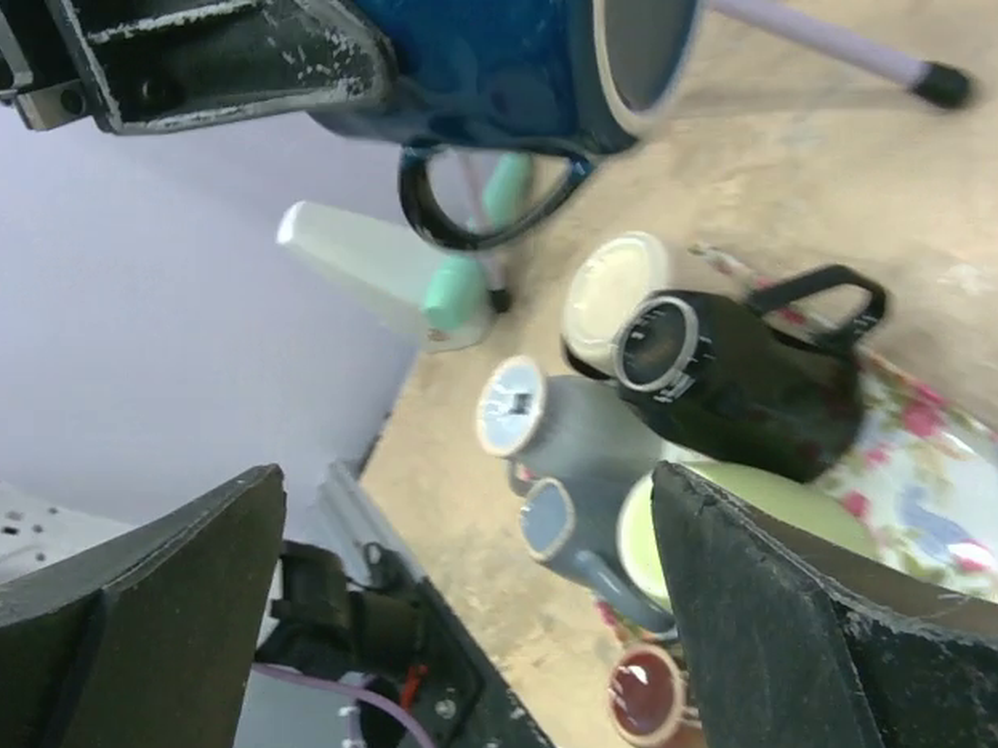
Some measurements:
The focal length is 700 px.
Q: To centre the floral tray seen at column 977, row 521 in the photo, should the floral tray seen at column 977, row 521 be slid right or left, as seen from the camera?
A: left
Q: If x were measured rightward from the left edge, which of the floral tray seen at column 977, row 521 and the image centre would have the higher x, the object or the centre?
A: the object
Q: Once the picture is rotated 180 degrees, which would have the smaller top-origin y pixel value, the blue mug seen at column 529, row 76 or the brown mug seen at column 652, row 708?
A: the brown mug
